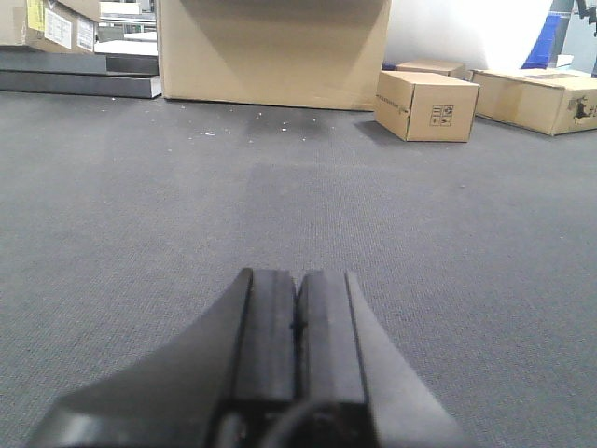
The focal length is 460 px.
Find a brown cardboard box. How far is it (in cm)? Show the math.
Location: (459, 67)
Edge pixels: (403, 63), (465, 71)
Apparent size = sqrt((465 - 403)^2 + (71 - 63)^2) = 63 px
Physical size: about 13.1 cm
Distance from the camera = focal length * physical size / apparent size = 460 * 13.1 / 63 = 95.7 cm
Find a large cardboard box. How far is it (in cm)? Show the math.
Location: (312, 53)
Edge pixels: (159, 55), (382, 55)
Apparent size = 382 - 159 = 223 px
Physical size: about 43.2 cm
Distance from the camera = focal length * physical size / apparent size = 460 * 43.2 / 223 = 89.1 cm
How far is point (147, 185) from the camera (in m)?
0.528
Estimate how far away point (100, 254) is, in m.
0.388
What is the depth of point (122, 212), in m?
0.463
